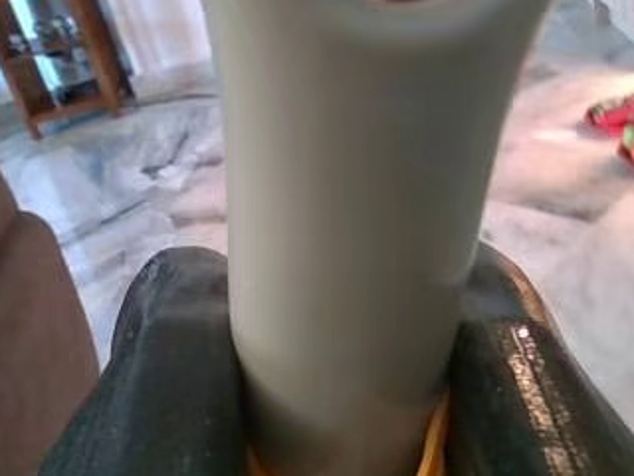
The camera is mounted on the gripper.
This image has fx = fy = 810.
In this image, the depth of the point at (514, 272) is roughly 8.4cm.
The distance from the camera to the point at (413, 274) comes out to 6.5cm.
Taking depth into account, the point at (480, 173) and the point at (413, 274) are 1.0cm apart.
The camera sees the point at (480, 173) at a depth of 6.7cm.
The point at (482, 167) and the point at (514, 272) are 2.0cm apart.
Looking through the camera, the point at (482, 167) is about 6.8cm away.
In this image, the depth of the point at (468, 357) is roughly 7.0cm.
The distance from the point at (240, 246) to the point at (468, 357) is 2.1cm.
